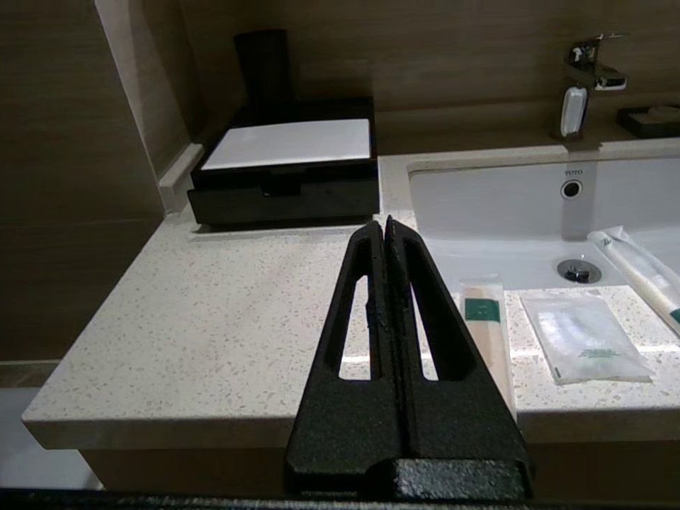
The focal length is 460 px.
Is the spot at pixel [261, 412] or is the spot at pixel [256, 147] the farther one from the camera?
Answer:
the spot at pixel [256, 147]
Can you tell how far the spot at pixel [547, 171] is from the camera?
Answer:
66.1 cm
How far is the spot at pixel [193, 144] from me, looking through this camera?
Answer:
71.3 cm
